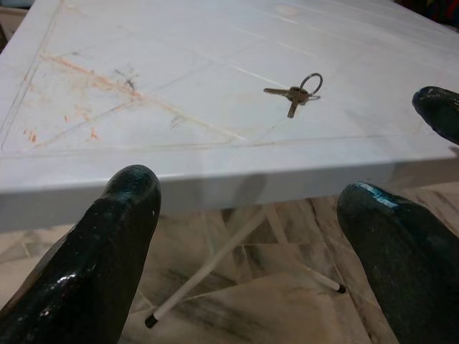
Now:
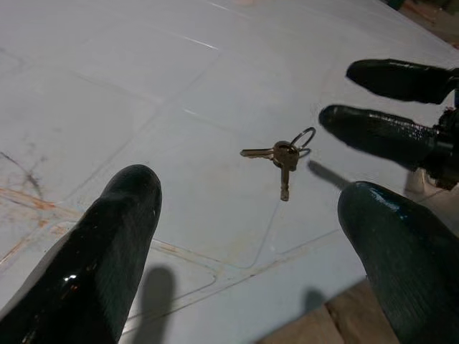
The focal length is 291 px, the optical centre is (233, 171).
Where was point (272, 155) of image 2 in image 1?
[287, 93]
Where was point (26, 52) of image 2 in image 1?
[135, 29]
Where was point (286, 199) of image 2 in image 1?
[291, 117]
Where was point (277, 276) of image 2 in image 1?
[272, 149]
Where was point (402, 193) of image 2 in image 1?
[393, 130]
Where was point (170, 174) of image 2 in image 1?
[212, 92]
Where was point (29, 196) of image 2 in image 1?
[127, 89]
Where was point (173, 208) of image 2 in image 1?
[210, 107]
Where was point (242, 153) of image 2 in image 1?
[264, 90]
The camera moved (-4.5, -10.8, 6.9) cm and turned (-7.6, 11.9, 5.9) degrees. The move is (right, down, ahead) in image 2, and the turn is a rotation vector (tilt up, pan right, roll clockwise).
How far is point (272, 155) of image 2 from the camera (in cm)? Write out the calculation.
Same point in image 1: (287, 93)
Lens distortion: small
Without the rotation = (287, 93) rotated by (7.6, -11.9, -5.9) degrees = (216, 49)
Disparity in y = 49 − 155 = -106 px
Pixels from centre = 49 − 171 = -122 px
Depth = (focal length × move down − pixels from centre × move ahead) / disparity = (291 × (-10.8) − (-122) × 6.9) / (-106) = (-3142.8 − (-841.8)) / (-106) = -2301 / (-106) = 21.7 cm
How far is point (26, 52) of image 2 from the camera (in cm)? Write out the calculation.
Same point in image 1: (135, 29)
Lens distortion: small
Without the rotation = (135, 29) rotated by (7.6, -11.9, -5.9) degrees = (30, -25)
Disparity in y = -25 − 52 = -77 px
Pixels from centre = -25 − 171 = -196 px
Depth = (focal length × move down − pixels from centre × move ahead) / disparity = (291 × (-10.8) − (-196) × 6.9) / (-77) = (-3142.8 − (-1352.4)) / (-77) = -1790.4 / (-77) = 23.3 cm
